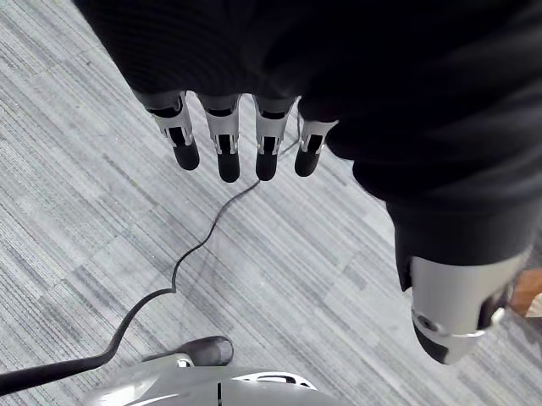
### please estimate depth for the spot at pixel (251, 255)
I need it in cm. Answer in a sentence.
The spot at pixel (251, 255) sits 62 cm from the camera.

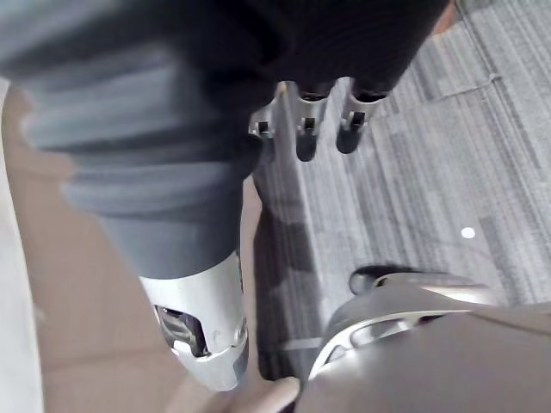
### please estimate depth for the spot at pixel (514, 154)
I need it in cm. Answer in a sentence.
The spot at pixel (514, 154) sits 54 cm from the camera.

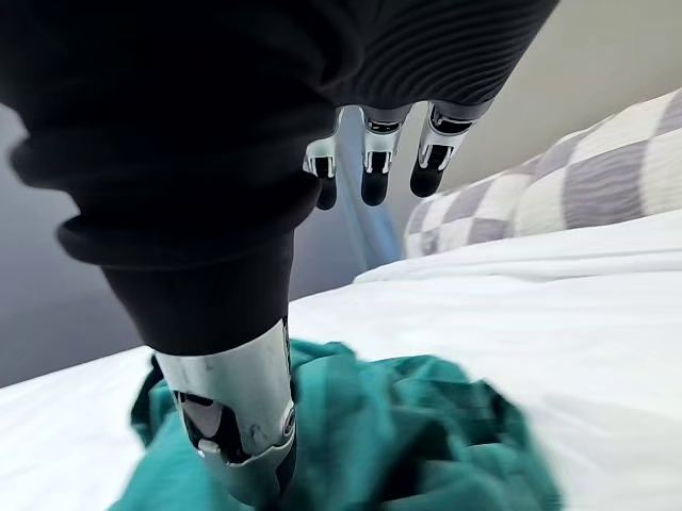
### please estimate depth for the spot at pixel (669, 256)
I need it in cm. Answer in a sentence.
The spot at pixel (669, 256) sits 34 cm from the camera.

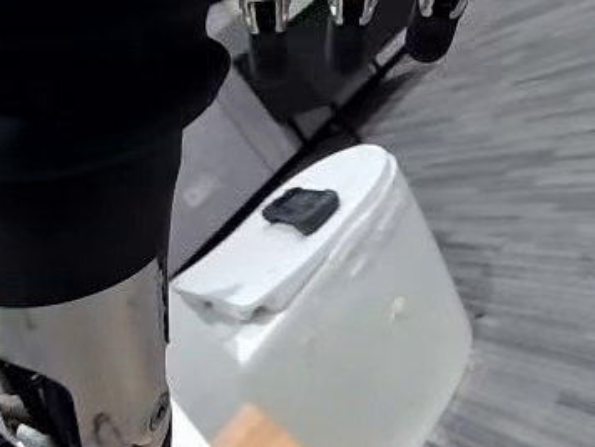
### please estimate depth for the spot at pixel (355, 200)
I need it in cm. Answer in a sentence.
The spot at pixel (355, 200) sits 92 cm from the camera.

